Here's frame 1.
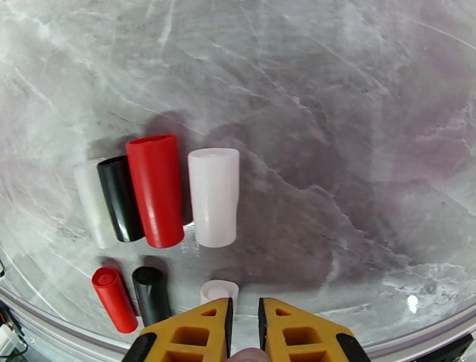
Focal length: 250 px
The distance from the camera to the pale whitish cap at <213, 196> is 79 mm.
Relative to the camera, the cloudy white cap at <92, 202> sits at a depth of 87 mm.
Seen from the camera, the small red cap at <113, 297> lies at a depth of 103 mm.
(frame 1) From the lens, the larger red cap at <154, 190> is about 79 mm away.
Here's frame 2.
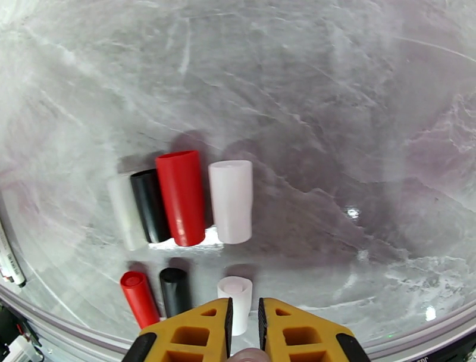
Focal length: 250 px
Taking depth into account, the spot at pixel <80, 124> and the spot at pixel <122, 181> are 47 mm apart.
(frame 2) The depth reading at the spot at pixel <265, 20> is 87 mm.
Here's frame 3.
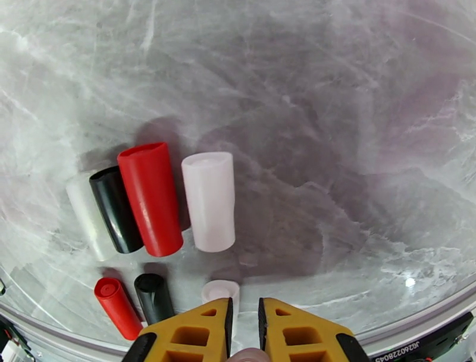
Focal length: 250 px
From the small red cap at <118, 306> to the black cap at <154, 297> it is 26 mm.
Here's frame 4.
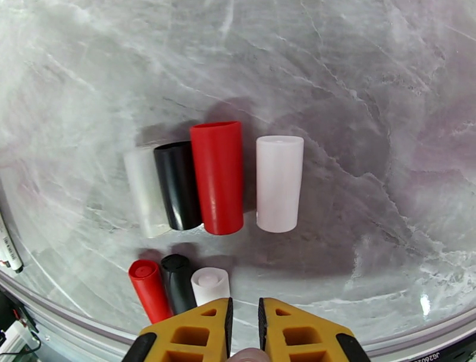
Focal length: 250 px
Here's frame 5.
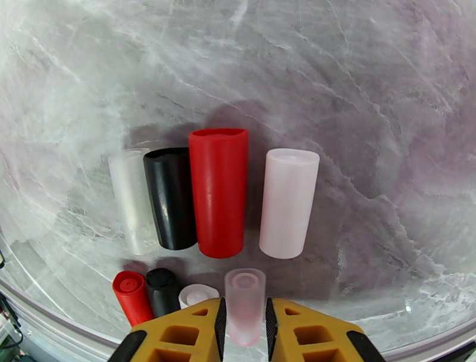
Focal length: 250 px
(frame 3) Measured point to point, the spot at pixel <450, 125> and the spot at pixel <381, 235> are 60 mm apart.
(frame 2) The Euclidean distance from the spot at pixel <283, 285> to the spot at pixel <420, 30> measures 143 mm.
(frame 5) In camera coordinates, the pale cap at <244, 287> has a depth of 92 mm.
